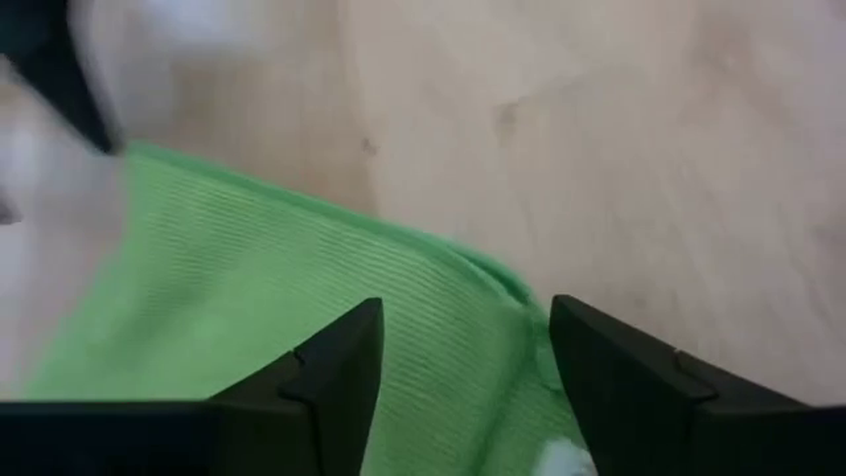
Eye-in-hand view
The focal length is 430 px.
Please state the horizontal and vertical adjustment that aligns the gripper's axis with the small white tag at (566, 455).
(A) left 1.0 in, up 1.3 in (B) right 1.0 in, down 1.3 in (C) right 1.0 in, up 1.3 in (D) left 1.0 in, down 1.3 in
Answer: B
If I wanted my jaws lined up with the green ribbed cloth at (292, 329), how far would I slide sideways?
(A) right 2.2 in (B) left 2.2 in
Answer: B
What distance along the pointing axis separates the jaws from the green ribbed cloth at (292, 329)?
(A) 1.8 in (B) 1.3 in
Answer: B
In camera terms, does the TCP go up or down to point at the green ribbed cloth at (292, 329)?
(A) up (B) down
Answer: B
